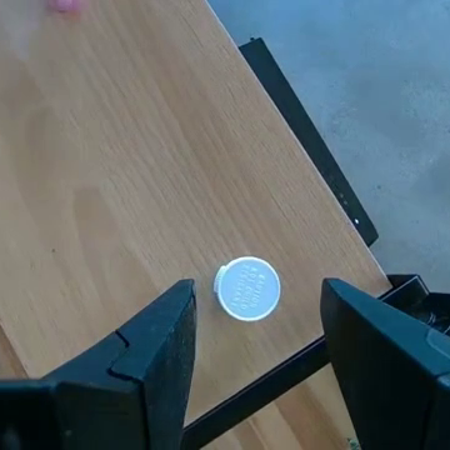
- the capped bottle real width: 0.026 meters
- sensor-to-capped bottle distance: 0.166 meters
